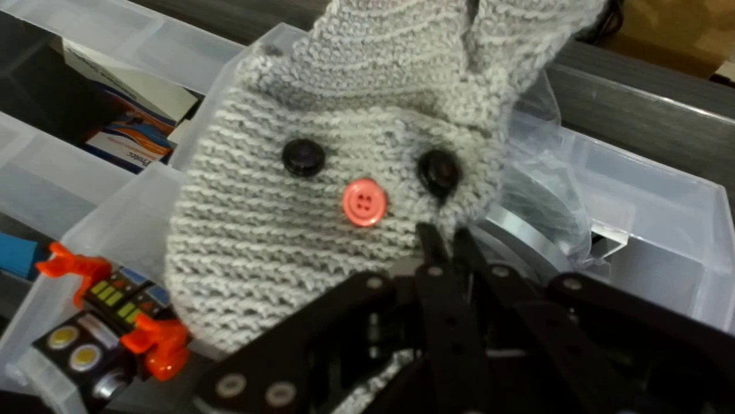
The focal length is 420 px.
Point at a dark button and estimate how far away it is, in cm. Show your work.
Pixel: (305, 156)
Opposite edges: (283, 154), (324, 161)
Size in the image = sqrt((324 - 283)^2 + (161 - 154)^2) = 42 px
True size ≈ 1.7 cm
Depth = focal length * true size / size in the image = 420 * 1.7 / 42 = 17.0 cm
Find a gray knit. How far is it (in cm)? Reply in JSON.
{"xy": [399, 84], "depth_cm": 17.4}
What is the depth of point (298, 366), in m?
0.088
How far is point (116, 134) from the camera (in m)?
0.421
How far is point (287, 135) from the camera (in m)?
0.175
